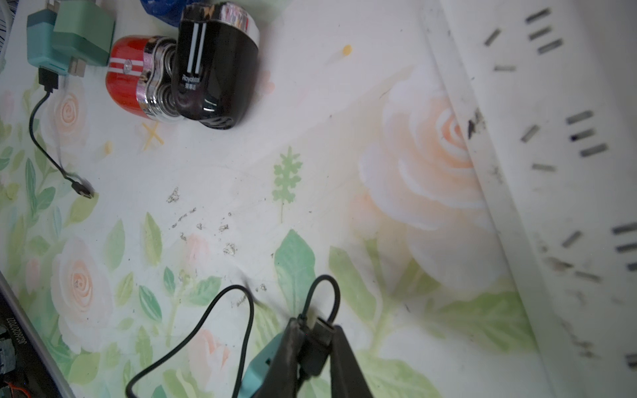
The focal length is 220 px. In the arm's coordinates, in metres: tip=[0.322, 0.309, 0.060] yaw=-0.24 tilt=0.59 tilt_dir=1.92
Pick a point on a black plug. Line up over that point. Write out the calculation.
Black plug: pixel (315, 348)
Where the gripper would land: (314, 335)
Error right in the picture ≈ 0.003 m
Error up in the picture ≈ -0.002 m
Picture right, in the arm's axes = (cos(yaw), sin(yaw)) = (cos(-0.24), sin(-0.24)) = (0.971, -0.238)
Picture up, in the arm's axes = (-sin(yaw), cos(yaw)) = (0.238, 0.971)
Move = error right * picture right + error up * picture up = 0.003 * (0.971, -0.238) + (-0.002) * (0.238, 0.971) = (0.002, -0.003) m
Target = tip + move = (0.322, 0.309) + (0.002, -0.003) = (0.324, 0.306) m
Distance to move = sqrt(0.002^2 + (-0.003)^2) = 0.004 m
Already lined up (within 0.02 m)? 0.004 < 0.02, so yes
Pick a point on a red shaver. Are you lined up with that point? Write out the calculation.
Red shaver: pixel (125, 75)
Where the gripper would land: (314, 335)
Error right in the picture ≈ -0.155 m
Error up in the picture ≈ 0.143 m
Picture right, in the arm's axes = (cos(yaw), sin(yaw)) = (cos(-0.24), sin(-0.24)) = (0.971, -0.238)
Picture up, in the arm's axes = (-sin(yaw), cos(yaw)) = (0.238, 0.971)
Move = error right * picture right + error up * picture up = -0.155 * (0.971, -0.238) + 0.143 * (0.238, 0.971) = (-0.116, 0.176) m
Target = tip + move = (0.322, 0.309) + (-0.116, 0.176) = (0.206, 0.485) m
Distance to move = sqrt((-0.116)^2 + 0.176^2) = 0.211 m
Lined up (within 0.02 m)? 0.211 >= 0.02, so no
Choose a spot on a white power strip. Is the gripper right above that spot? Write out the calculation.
White power strip: pixel (551, 189)
Where the gripper would land: (314, 335)
Error right in the picture ≈ 0.090 m
Error up in the picture ≈ 0.057 m
Picture right, in the arm's axes = (cos(yaw), sin(yaw)) = (cos(-0.24), sin(-0.24)) = (0.971, -0.238)
Picture up, in the arm's axes = (-sin(yaw), cos(yaw)) = (0.238, 0.971)
Move = error right * picture right + error up * picture up = 0.090 * (0.971, -0.238) + 0.057 * (0.238, 0.971) = (0.101, 0.034) m
Target = tip + move = (0.322, 0.309) + (0.101, 0.034) = (0.423, 0.343) m
Distance to move = sqrt(0.101^2 + 0.034^2) = 0.107 m
Lined up (within 0.02 m)? 0.107 >= 0.02, so no
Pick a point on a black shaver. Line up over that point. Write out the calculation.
Black shaver: pixel (217, 69)
Where the gripper would land: (314, 335)
Error right in the picture ≈ -0.074 m
Error up in the picture ≈ 0.133 m
Picture right, in the arm's axes = (cos(yaw), sin(yaw)) = (cos(-0.24), sin(-0.24)) = (0.971, -0.238)
Picture up, in the arm's axes = (-sin(yaw), cos(yaw)) = (0.238, 0.971)
Move = error right * picture right + error up * picture up = -0.074 * (0.971, -0.238) + 0.133 * (0.238, 0.971) = (-0.040, 0.147) m
Target = tip + move = (0.322, 0.309) + (-0.040, 0.147) = (0.282, 0.456) m
Distance to move = sqrt((-0.040)^2 + 0.147^2) = 0.152 m
Already lined up (within 0.02 m)? 0.152 >= 0.02, so no
